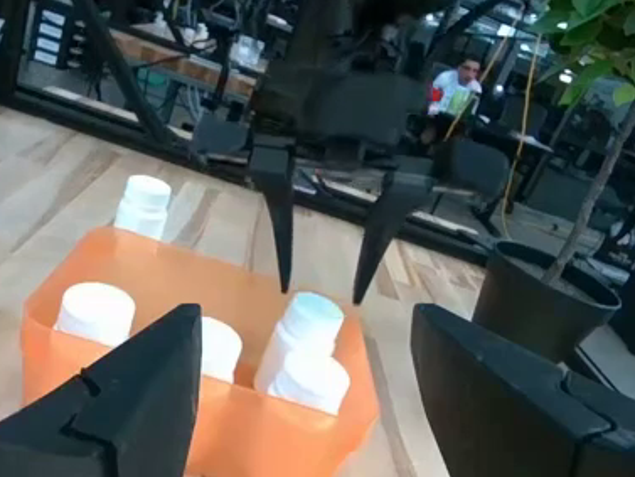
the orange basket located at x=273, y=445 alignment move from the tool axis: left: 0 inches, then down: 5 inches
fingers to the orange basket located at x=273, y=445 forward along the gripper's pointing direction: 5 inches
